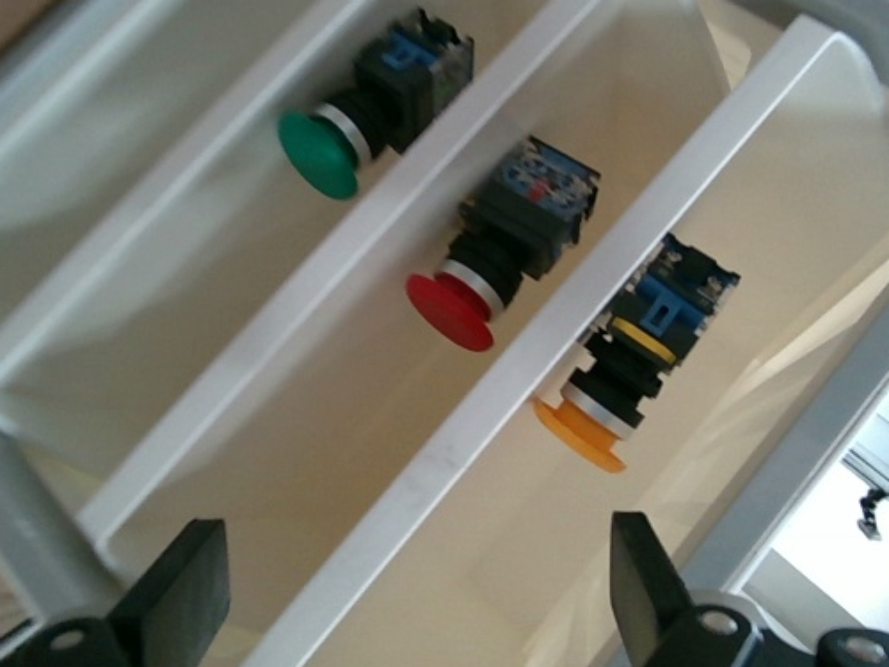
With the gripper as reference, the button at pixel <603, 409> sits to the right.
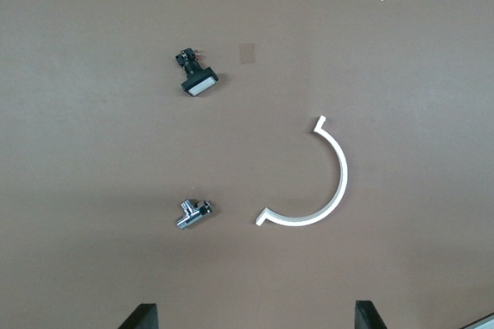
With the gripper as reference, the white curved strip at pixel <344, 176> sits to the right.
